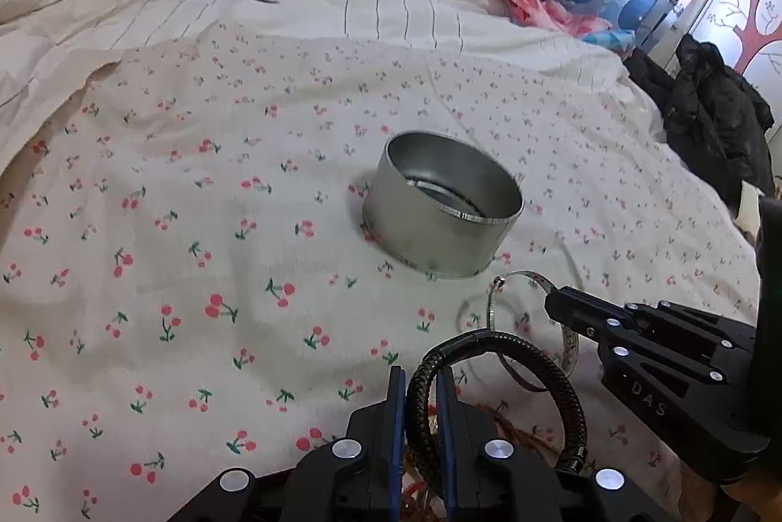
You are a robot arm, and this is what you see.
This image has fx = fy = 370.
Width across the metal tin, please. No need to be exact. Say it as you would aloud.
Three inches.
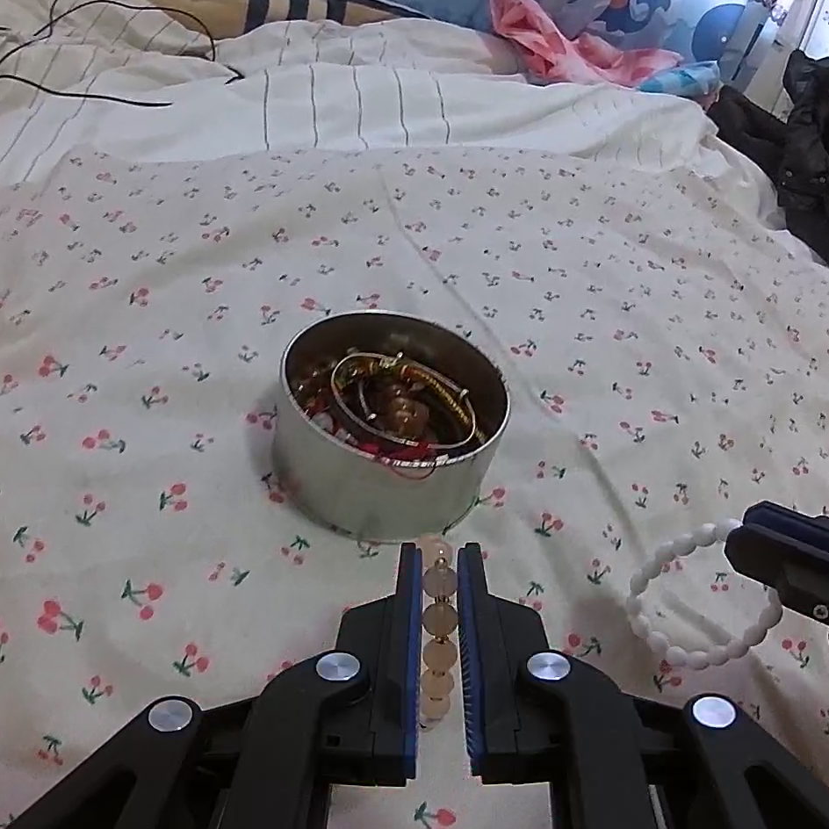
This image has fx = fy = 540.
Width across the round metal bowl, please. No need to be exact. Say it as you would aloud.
Three inches.
